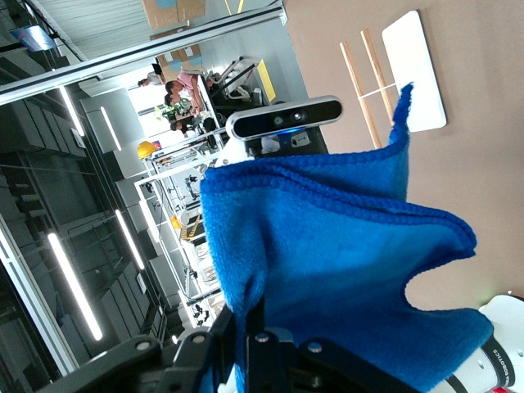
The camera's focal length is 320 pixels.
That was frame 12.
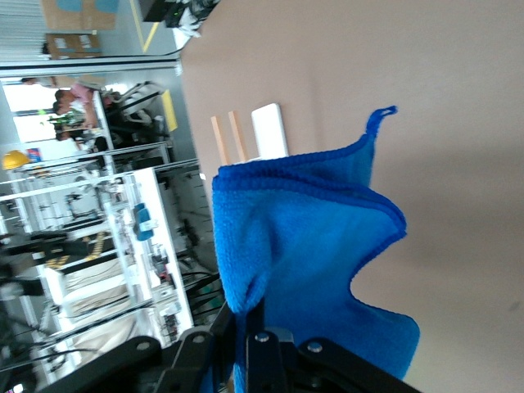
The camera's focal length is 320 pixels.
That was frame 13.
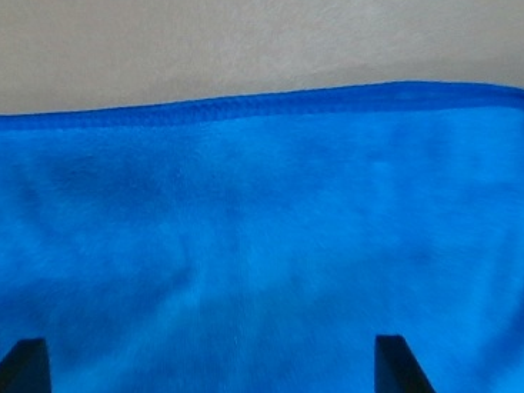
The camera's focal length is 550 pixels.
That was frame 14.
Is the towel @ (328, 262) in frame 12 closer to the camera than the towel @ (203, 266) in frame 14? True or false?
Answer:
True.
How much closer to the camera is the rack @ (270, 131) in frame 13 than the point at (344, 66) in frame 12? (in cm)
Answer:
14.3
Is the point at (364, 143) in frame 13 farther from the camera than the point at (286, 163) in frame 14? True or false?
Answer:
False.
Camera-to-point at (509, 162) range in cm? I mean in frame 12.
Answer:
56.5
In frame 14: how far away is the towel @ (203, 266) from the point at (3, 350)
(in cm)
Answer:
9.1
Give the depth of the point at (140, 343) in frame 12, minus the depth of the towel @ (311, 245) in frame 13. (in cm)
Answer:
-4.5
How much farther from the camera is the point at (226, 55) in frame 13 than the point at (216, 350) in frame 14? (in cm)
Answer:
68.1
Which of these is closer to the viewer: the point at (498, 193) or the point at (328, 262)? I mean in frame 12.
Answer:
point at (328, 262)
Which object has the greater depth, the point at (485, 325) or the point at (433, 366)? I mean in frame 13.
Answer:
point at (433, 366)
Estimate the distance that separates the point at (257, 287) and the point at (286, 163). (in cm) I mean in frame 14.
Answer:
5.2
